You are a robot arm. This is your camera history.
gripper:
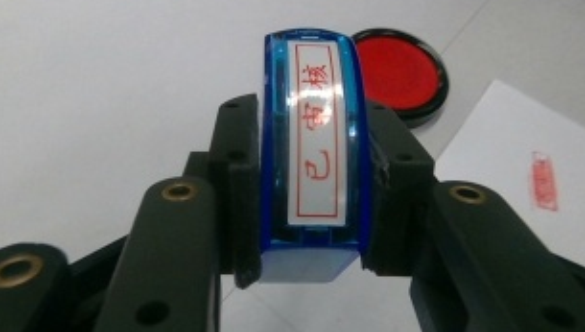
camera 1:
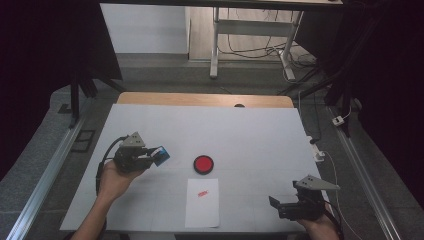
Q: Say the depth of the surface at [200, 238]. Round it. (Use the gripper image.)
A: roughly 7 cm
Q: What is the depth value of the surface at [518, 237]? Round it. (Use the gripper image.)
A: roughly 7 cm
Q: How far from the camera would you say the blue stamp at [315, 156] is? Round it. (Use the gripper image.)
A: roughly 9 cm
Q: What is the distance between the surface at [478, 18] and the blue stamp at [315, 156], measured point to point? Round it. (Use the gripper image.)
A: roughly 26 cm
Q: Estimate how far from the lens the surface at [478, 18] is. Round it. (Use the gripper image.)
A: roughly 29 cm
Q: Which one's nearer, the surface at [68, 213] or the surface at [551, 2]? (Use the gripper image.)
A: the surface at [68, 213]
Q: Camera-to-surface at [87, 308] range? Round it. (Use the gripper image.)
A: roughly 7 cm
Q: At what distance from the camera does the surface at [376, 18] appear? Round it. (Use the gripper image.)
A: roughly 28 cm
